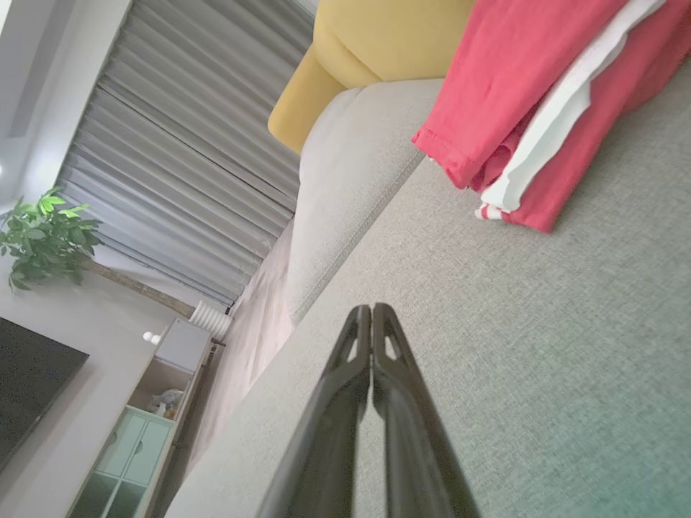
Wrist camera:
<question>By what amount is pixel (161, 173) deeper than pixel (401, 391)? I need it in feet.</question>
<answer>~11.6 ft</answer>
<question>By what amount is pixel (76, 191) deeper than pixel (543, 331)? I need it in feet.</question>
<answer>~11.3 ft</answer>
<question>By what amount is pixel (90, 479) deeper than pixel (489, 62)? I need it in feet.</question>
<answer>~4.9 ft</answer>
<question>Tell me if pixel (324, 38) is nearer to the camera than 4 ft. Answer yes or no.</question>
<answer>no</answer>
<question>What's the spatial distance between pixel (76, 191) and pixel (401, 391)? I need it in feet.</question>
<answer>~14.6 ft</answer>
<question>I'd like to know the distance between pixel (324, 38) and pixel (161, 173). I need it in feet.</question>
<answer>~8.6 ft</answer>
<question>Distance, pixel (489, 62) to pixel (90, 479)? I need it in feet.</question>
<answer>~7.8 ft</answer>
